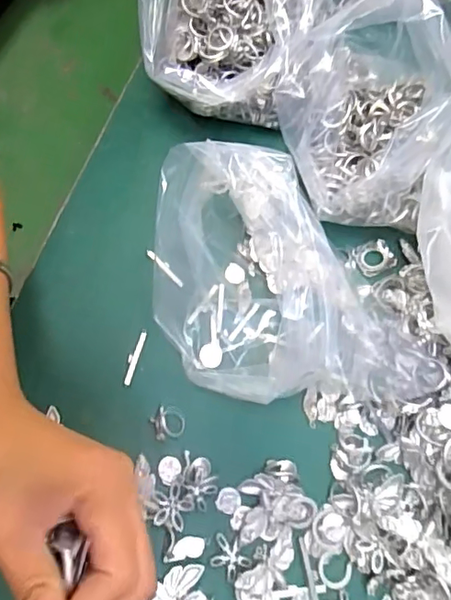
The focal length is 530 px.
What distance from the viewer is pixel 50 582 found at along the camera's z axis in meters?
0.235

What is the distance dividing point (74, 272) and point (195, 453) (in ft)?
0.499

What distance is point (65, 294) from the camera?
1.296 feet

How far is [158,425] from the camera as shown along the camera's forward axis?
37.5 centimetres

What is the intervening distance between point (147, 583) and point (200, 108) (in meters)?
0.328

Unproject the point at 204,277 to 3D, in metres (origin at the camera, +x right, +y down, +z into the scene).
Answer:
(-0.018, -0.021, 0.379)

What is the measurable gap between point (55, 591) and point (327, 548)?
0.651 ft

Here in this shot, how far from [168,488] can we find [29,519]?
0.480 ft

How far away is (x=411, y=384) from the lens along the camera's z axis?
402mm

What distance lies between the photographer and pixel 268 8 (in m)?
0.393

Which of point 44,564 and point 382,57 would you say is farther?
point 382,57

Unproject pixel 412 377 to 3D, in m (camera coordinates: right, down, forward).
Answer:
(0.123, 0.044, 0.399)

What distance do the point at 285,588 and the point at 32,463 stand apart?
0.202 m

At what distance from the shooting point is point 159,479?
372 millimetres

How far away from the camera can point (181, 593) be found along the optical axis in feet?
1.176

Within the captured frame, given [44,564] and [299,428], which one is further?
[299,428]

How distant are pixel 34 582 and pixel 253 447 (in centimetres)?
18.5

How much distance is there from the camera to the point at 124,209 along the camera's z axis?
40.5 centimetres

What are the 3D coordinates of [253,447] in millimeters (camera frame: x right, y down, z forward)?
(14, 91, 390)

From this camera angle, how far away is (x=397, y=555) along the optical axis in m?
0.376
